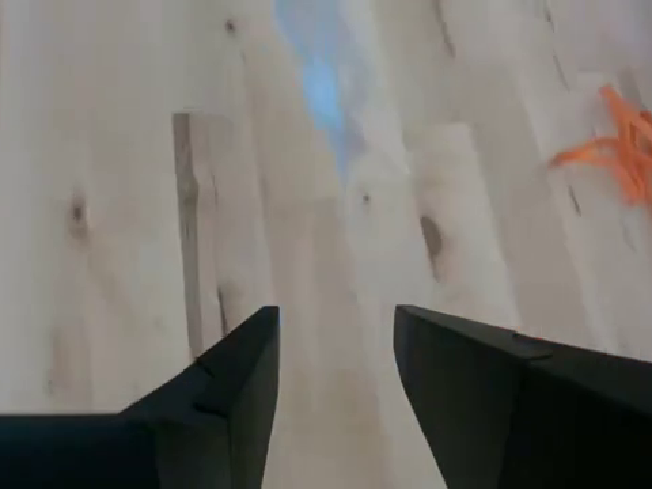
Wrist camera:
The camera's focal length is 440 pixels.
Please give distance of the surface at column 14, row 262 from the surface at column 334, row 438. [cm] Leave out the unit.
17.7
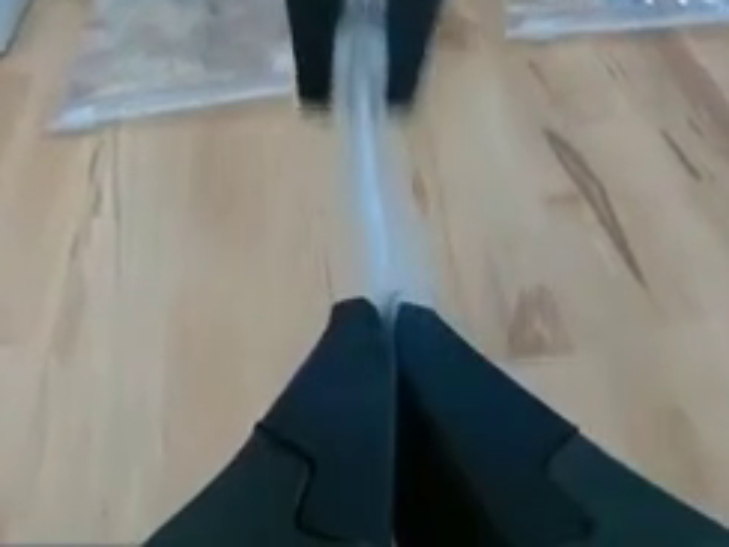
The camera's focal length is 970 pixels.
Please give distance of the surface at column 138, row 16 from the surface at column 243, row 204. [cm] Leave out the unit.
18.6
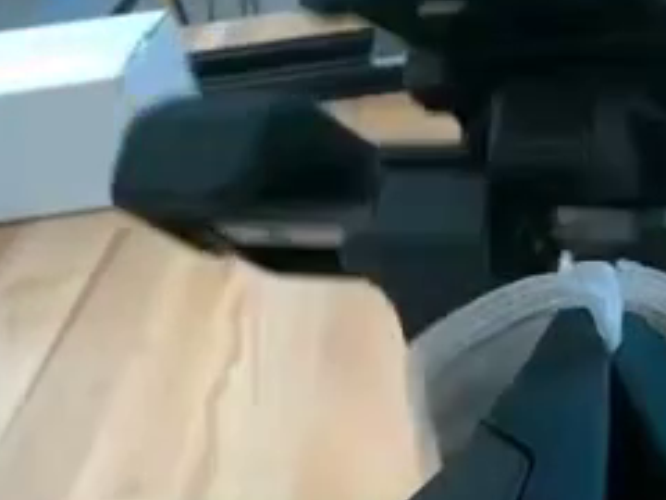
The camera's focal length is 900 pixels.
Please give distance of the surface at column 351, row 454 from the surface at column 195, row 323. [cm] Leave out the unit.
12.3
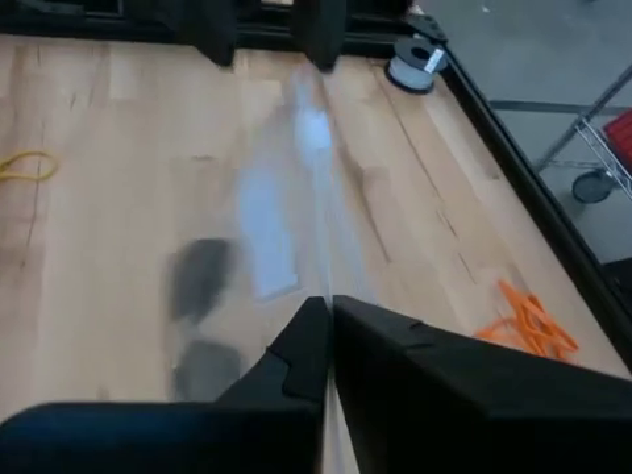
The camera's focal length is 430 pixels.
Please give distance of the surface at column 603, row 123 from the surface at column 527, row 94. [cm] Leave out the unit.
97.0
